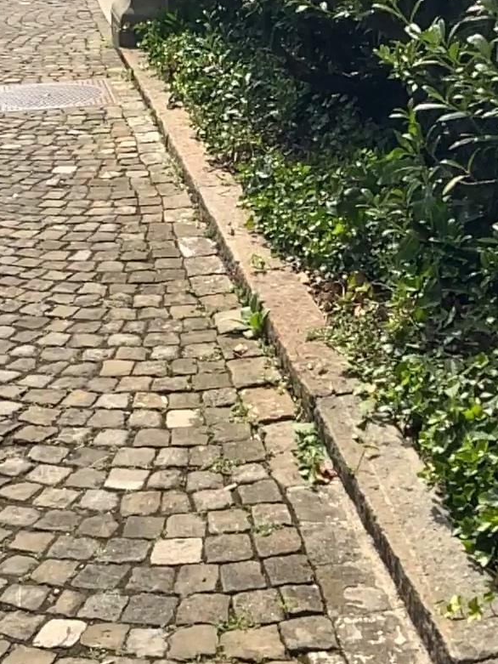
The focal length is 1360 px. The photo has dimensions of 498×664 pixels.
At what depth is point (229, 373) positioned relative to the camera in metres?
3.62

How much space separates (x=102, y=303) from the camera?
416cm

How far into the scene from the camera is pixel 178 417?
11.1 feet

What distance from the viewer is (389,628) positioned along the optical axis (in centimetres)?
248

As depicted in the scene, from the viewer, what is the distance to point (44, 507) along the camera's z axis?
9.79ft
